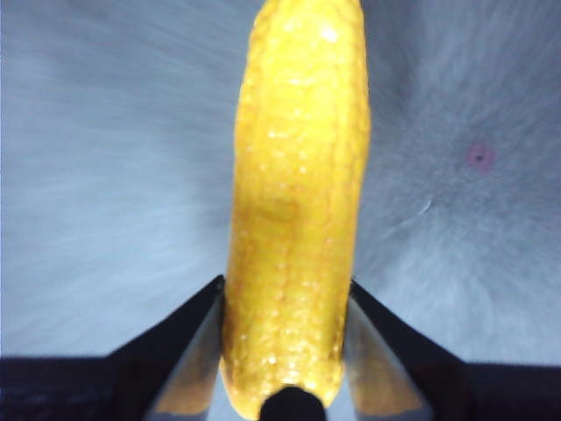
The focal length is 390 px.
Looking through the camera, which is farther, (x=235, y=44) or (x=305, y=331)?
(x=235, y=44)

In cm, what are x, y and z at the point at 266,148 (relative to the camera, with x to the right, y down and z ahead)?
(-0.5, -1.6, 10.2)

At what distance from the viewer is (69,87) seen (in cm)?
16.4

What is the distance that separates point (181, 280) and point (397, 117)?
0.119 m

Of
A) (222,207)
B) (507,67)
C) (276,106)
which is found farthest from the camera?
(222,207)

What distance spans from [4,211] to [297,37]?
16.5 cm

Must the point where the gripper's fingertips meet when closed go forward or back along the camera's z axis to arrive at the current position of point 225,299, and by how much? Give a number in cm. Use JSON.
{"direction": "back", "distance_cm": 1.8}

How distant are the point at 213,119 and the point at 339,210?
0.081 meters

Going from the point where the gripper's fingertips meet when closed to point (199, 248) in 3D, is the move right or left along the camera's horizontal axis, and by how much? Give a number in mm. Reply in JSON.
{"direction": "left", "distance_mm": 40}

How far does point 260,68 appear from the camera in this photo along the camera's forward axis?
103mm

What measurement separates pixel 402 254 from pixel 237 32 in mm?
112

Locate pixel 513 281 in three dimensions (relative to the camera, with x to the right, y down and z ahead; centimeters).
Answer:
(9.5, 3.1, 16.7)

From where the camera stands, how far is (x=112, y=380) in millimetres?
63

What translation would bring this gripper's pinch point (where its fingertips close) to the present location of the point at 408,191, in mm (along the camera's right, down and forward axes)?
(50, -33, 29)

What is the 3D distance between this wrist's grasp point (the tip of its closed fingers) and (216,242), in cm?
5.6

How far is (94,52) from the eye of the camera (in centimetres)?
15.9

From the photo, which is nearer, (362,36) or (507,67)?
(362,36)

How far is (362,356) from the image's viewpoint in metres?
0.107

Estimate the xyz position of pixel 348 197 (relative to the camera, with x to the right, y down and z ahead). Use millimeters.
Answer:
(16, -3, 106)

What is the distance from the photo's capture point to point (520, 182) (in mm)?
157

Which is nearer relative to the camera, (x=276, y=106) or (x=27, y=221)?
(x=276, y=106)

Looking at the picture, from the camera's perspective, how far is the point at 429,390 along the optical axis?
7.8 centimetres

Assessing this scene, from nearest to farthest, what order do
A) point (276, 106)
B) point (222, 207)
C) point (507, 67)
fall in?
point (276, 106) → point (507, 67) → point (222, 207)

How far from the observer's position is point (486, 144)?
6.09 inches

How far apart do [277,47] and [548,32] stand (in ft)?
0.350

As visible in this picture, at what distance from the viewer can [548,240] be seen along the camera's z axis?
0.530 feet

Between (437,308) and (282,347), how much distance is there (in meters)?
0.096
